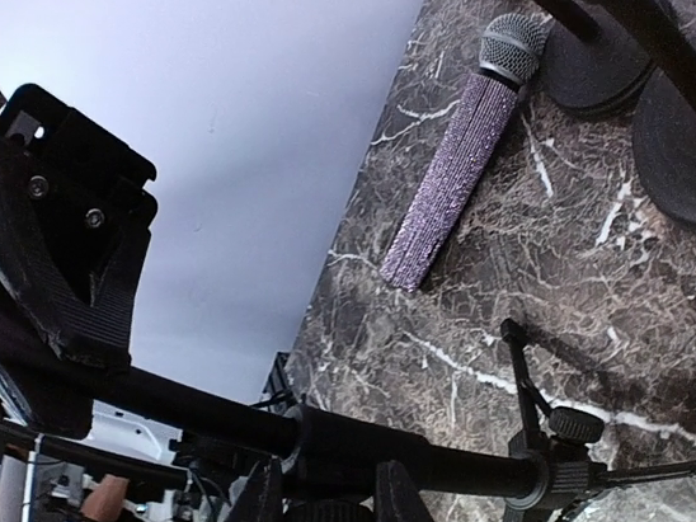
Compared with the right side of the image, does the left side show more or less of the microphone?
Less.
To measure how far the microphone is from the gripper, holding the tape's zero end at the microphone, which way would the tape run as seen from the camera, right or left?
Left.
